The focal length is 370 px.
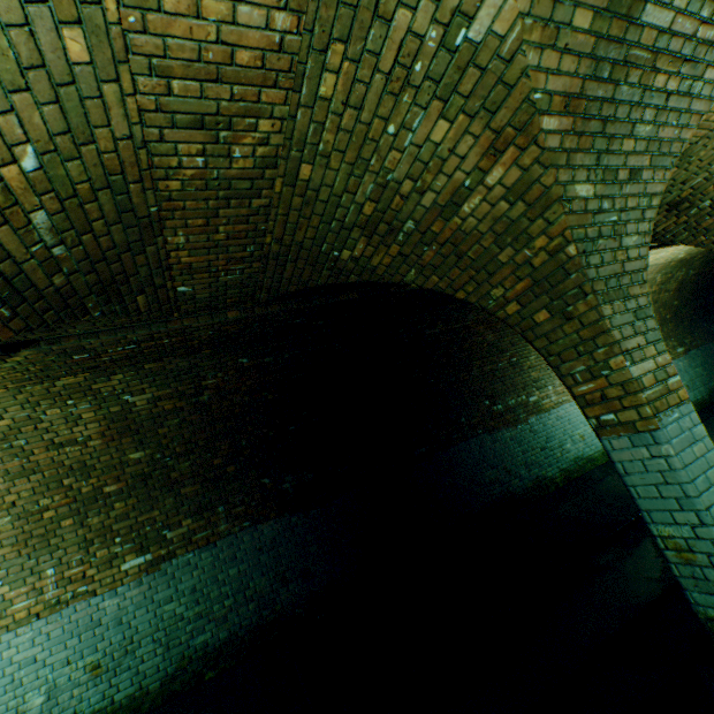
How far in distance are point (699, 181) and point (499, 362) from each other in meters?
4.52

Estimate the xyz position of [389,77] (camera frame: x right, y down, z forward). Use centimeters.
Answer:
(19, -160, 212)

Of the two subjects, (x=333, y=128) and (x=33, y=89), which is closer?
(x=33, y=89)

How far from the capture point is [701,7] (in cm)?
229

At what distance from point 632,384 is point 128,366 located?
17.1 feet

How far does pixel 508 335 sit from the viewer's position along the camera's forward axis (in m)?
8.43

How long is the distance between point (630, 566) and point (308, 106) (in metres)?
7.06

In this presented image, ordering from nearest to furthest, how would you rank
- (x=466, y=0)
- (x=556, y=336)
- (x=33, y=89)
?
(x=33, y=89) → (x=466, y=0) → (x=556, y=336)

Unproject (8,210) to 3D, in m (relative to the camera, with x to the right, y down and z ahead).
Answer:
(-1.83, -0.77, 1.94)

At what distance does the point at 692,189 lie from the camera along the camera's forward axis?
5029 millimetres

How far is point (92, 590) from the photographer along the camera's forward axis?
4.98m

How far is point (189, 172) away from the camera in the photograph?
2413 mm

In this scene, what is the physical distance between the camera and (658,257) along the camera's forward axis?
28.7ft

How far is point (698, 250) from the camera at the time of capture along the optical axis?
958cm

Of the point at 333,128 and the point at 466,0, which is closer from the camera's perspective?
the point at 466,0

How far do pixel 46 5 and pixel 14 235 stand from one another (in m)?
1.17

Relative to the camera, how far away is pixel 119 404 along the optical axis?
4975 millimetres

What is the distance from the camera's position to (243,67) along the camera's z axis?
76.6 inches

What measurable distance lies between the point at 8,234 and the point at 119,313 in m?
1.36

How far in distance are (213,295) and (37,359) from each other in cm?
180

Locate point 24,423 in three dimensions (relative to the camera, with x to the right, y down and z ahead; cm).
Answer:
(-409, 81, 453)

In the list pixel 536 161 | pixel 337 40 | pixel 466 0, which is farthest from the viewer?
pixel 536 161

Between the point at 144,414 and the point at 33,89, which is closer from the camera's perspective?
the point at 33,89
